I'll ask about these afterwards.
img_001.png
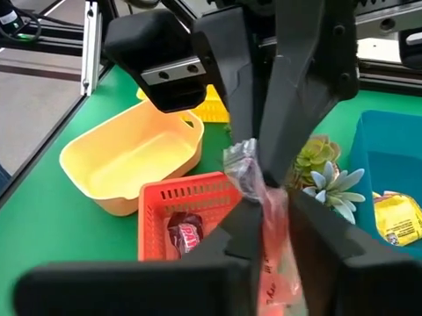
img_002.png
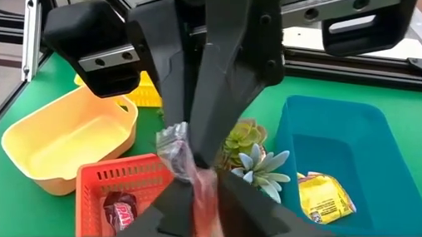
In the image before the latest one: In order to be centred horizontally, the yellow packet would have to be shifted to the left.
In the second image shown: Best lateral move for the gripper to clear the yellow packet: left.
